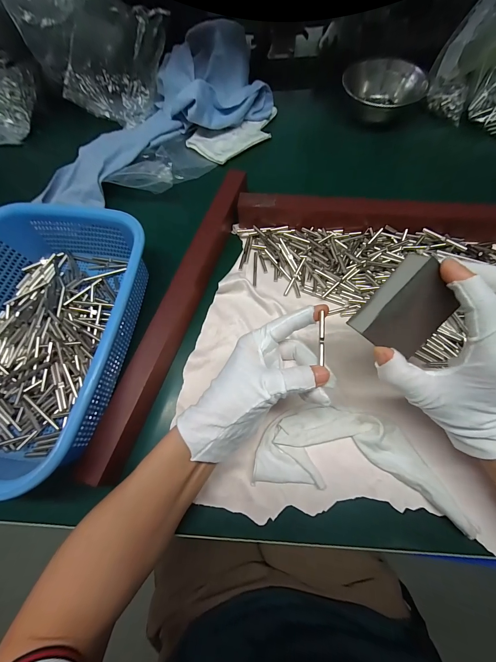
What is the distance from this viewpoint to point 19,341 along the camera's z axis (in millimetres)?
299

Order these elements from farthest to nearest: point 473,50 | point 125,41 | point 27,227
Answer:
1. point 125,41
2. point 473,50
3. point 27,227

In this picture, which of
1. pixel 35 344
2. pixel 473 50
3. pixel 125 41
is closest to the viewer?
pixel 35 344

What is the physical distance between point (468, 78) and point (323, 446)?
1.891ft

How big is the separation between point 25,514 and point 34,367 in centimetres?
28.4

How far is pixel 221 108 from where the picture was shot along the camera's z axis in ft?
1.385

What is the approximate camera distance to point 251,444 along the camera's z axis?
26.0 centimetres

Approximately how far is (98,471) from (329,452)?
211 millimetres

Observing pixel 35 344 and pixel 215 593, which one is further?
pixel 215 593

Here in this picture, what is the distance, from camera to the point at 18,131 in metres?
0.449

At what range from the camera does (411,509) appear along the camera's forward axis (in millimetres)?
235

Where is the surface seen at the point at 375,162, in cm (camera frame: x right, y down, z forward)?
(23.7, -31.4, 48.8)

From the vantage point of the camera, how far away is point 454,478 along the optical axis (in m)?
0.236

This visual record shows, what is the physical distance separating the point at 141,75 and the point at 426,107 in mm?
480

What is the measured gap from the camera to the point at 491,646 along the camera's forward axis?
0.303 metres

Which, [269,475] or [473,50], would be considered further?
[473,50]

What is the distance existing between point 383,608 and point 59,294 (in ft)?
1.773

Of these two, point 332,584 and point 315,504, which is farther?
point 332,584

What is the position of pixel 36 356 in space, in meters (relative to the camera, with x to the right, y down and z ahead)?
(-0.237, 0.029, 0.294)

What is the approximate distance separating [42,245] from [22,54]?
399 millimetres

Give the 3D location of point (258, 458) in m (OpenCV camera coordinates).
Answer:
(0.010, 0.122, 0.252)

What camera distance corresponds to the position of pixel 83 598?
0.189 m

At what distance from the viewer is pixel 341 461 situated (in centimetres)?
25.3
